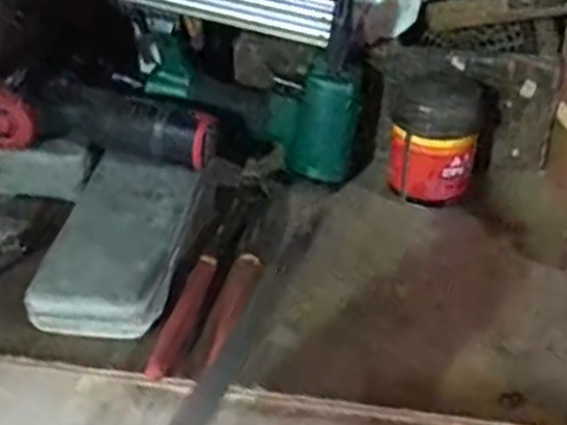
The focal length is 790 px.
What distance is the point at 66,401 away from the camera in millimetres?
495

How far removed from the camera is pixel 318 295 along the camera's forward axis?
0.565 meters

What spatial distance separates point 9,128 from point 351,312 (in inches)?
11.88

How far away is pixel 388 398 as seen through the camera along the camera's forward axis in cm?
50.2

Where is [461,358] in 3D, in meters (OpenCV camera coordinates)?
(0.119, 0.098, 0.524)

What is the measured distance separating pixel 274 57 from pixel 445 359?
301mm

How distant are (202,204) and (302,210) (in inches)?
3.20

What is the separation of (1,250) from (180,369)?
0.579 ft

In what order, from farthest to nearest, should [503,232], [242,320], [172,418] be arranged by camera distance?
[503,232] → [242,320] → [172,418]

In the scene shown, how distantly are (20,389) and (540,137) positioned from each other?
45.6cm

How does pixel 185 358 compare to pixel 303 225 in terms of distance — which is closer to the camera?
pixel 185 358

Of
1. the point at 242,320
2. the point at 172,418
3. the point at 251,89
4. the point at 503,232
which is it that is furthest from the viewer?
the point at 251,89

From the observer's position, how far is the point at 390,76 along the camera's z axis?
665 millimetres

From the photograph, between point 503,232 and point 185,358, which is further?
point 503,232

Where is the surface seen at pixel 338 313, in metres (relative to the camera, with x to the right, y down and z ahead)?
(0.039, 0.071, 0.554)

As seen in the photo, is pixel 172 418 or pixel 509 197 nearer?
pixel 172 418

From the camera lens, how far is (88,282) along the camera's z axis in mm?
528

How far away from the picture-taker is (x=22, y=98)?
60.5cm

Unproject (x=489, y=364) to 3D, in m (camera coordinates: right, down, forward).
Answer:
(0.137, 0.101, 0.518)

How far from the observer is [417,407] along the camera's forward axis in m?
0.495

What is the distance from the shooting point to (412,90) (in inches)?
26.33

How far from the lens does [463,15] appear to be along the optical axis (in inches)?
27.27

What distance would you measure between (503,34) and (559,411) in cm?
35.9
